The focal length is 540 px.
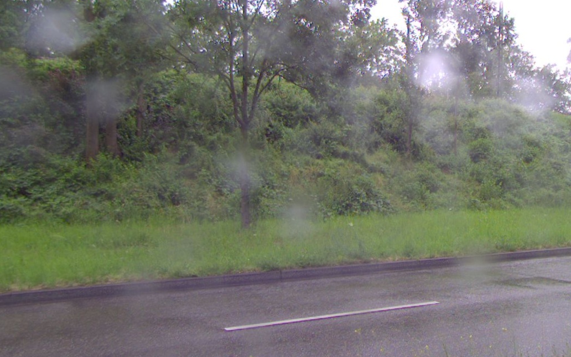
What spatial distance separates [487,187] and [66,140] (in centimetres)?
1544

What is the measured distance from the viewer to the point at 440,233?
12698 millimetres

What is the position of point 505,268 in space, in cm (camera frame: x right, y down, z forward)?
(514, 204, 1221)

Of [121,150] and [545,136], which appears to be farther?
[545,136]

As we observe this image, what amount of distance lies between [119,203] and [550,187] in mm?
17211

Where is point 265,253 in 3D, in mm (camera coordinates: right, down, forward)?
(-350, 1340, 10344)

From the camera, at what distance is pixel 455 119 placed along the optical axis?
27862 millimetres

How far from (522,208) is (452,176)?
3.99 metres

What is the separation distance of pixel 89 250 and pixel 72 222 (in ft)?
12.0

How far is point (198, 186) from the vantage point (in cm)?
1691

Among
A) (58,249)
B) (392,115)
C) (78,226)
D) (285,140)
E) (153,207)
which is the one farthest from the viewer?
(392,115)

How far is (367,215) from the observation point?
1623 centimetres

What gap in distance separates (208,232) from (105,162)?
20.6 ft

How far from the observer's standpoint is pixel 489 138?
26.8 m

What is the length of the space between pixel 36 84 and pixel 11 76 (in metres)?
0.76

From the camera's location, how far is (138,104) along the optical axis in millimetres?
19751

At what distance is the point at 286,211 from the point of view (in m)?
16.6

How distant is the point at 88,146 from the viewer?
18.3 metres

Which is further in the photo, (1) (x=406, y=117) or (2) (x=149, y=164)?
(1) (x=406, y=117)

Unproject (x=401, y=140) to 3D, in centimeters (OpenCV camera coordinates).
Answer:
(526, -166, 2405)

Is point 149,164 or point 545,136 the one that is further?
point 545,136

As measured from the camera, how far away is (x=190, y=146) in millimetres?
19702

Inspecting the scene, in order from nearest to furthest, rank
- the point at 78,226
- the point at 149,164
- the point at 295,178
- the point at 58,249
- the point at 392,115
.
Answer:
the point at 58,249 < the point at 78,226 < the point at 149,164 < the point at 295,178 < the point at 392,115
